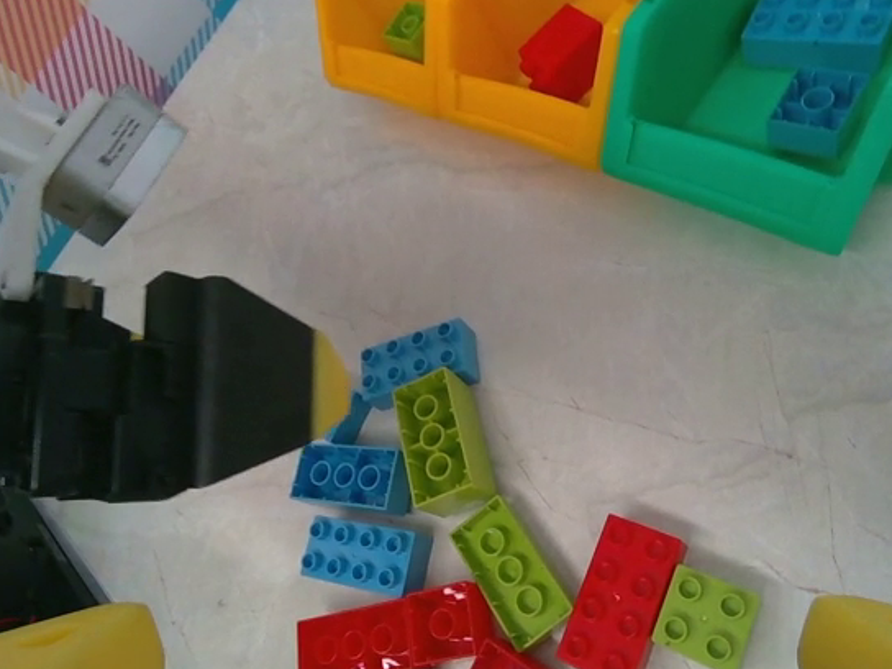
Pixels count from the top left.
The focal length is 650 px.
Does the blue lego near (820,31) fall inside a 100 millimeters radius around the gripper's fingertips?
No.

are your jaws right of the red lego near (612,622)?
No.

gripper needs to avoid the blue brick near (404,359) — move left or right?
Right.

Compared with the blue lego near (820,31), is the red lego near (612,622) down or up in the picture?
Down.

